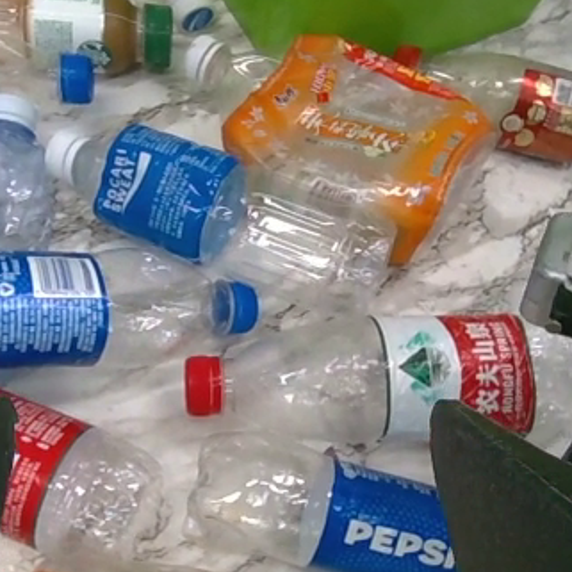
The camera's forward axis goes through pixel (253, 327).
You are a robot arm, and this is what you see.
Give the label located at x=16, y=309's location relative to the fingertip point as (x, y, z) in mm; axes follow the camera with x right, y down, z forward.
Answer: (-101, -27, 169)
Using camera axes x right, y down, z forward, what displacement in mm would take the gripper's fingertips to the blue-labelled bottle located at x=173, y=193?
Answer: (-37, -92, 233)
